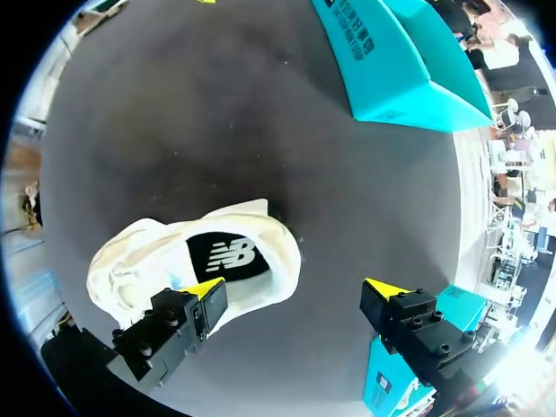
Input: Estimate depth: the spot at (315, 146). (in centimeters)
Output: around 23.5 centimeters
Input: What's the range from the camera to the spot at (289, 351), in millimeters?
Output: around 249 millimeters
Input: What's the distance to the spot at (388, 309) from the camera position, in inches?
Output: around 2.7 inches
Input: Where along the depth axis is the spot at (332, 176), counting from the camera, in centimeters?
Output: around 24.1 centimeters
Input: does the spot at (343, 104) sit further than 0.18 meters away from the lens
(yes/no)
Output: yes
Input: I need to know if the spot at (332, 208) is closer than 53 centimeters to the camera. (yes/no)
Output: yes
